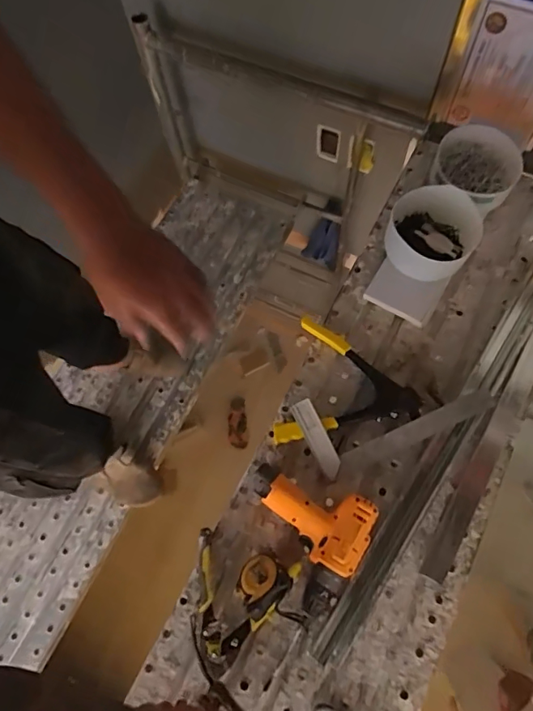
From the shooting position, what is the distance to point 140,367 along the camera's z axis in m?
1.304

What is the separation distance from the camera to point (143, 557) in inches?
91.48

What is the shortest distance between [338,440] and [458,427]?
194 mm

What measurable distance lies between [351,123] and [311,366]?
2.315 feet

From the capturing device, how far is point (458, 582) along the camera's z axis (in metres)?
0.726

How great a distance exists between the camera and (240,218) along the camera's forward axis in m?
1.492

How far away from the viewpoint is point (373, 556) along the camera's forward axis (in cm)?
72.4

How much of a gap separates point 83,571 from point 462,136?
1274 mm

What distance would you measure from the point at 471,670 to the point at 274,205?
1.468 m

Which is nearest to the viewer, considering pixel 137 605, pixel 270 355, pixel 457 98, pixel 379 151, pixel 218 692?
pixel 218 692

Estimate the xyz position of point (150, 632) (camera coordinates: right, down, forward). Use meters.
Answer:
(-0.511, 1.219, 2.092)

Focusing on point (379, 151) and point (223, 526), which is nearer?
point (223, 526)

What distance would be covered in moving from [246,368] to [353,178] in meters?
1.530

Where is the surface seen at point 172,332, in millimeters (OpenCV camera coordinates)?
(-98, -24, 499)

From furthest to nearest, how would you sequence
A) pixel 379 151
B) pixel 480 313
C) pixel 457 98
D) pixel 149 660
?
1. pixel 379 151
2. pixel 457 98
3. pixel 480 313
4. pixel 149 660

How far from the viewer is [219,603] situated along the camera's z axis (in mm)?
718

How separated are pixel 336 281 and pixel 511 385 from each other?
0.747m

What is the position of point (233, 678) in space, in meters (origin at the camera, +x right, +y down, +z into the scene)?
(-0.048, 0.469, 0.692)

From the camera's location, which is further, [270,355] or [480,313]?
[270,355]

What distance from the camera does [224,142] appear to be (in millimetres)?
1593

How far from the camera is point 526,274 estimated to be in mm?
893

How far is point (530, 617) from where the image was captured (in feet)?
7.124

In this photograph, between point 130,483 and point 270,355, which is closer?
point 130,483
